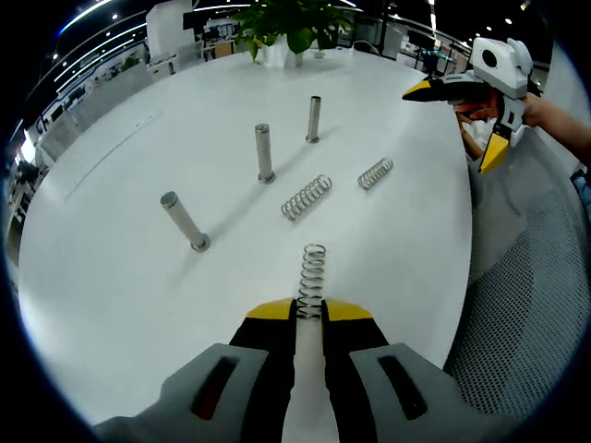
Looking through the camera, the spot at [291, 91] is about 35.2 cm away.
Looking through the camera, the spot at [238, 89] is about 36.7 cm away.
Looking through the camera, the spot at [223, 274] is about 13.4 cm away.
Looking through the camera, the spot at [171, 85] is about 48.0 cm away.
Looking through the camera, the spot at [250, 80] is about 41.1 cm away.
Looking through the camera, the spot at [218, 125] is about 25.9 cm away.
